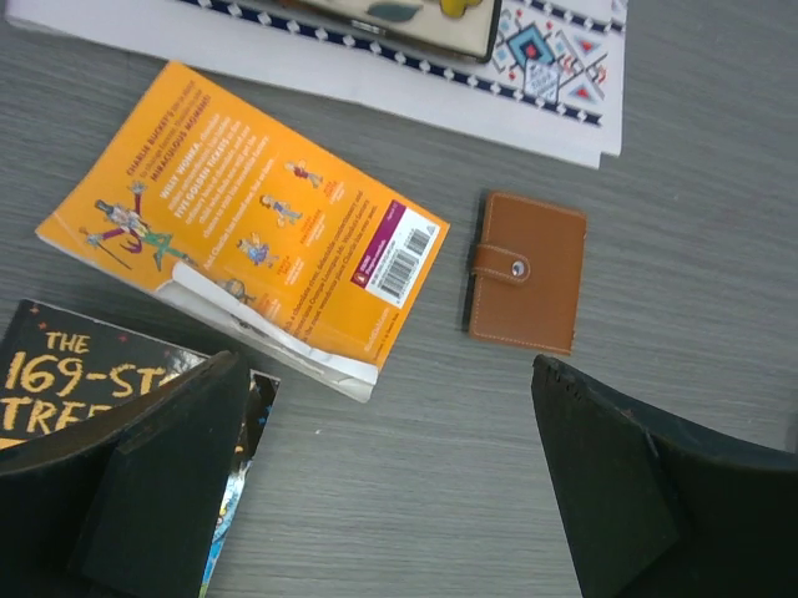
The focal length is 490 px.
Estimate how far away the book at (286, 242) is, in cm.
28.0
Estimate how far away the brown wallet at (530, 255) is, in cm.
34.4
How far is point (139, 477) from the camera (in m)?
0.09
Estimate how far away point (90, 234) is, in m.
0.26
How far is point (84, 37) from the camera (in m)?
0.28
